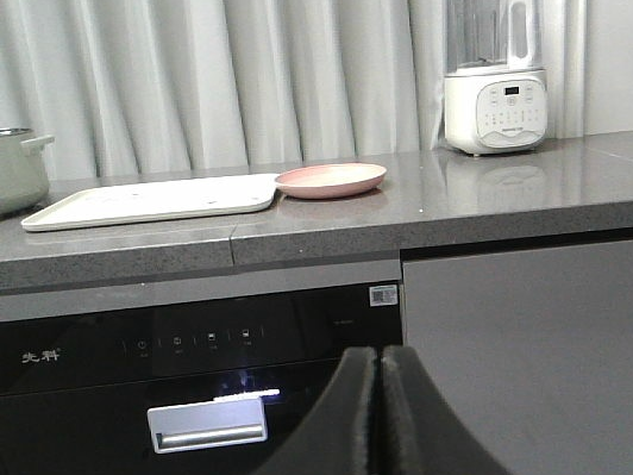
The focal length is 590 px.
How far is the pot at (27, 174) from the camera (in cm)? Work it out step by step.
Actual span: about 13.5 cm
Endpoints: (27, 129), (27, 206)
Span in pixels = 206 - 129 = 77 px
Distance = focal length * actual span / span in pixels = 590 * 13.5 / 77 = 103.4 cm
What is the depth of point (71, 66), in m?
1.315
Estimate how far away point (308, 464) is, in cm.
7.5
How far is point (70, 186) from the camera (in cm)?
127.3
